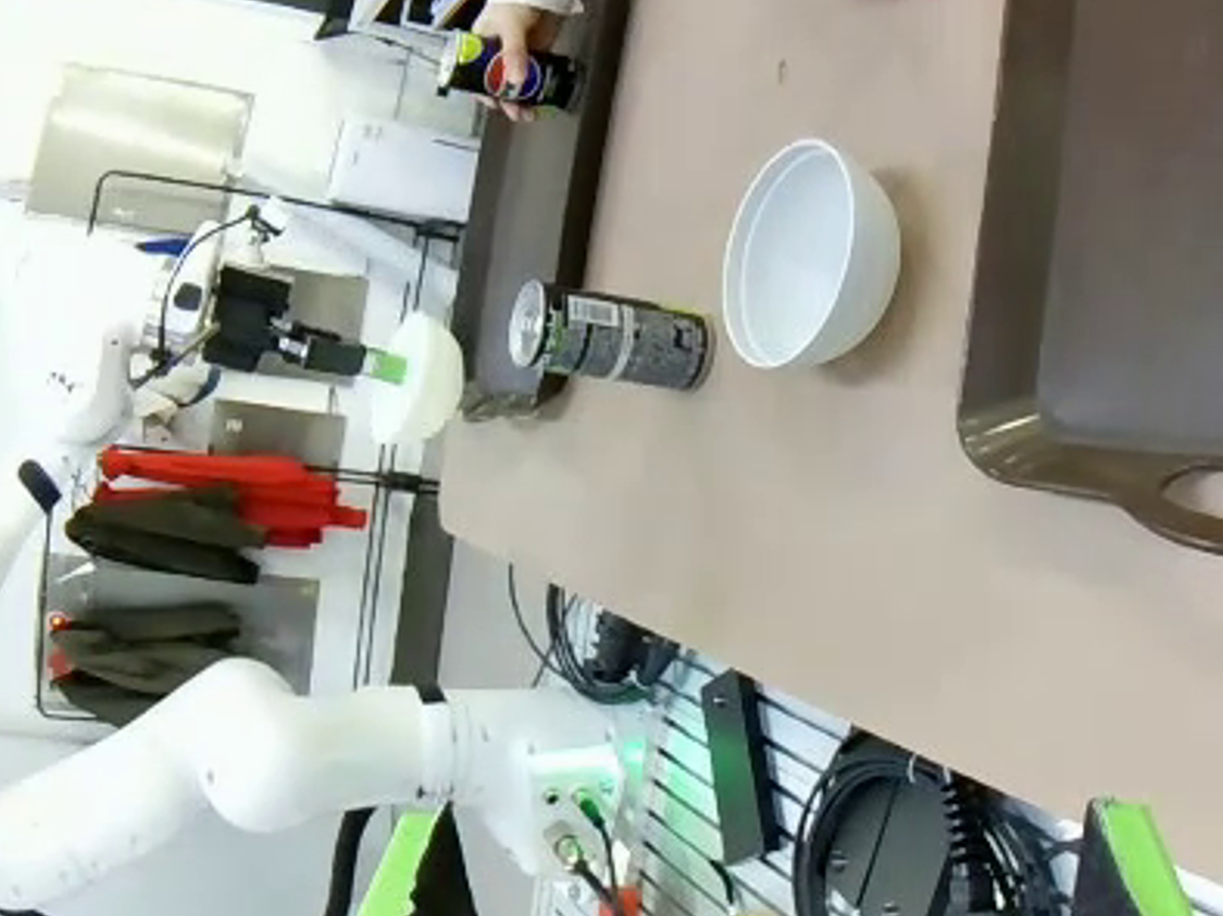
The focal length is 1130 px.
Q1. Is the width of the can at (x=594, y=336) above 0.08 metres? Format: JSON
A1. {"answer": false}

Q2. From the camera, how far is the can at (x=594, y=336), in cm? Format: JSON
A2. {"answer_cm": 64.3}

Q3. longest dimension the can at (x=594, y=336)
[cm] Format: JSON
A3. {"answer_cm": 12.2}

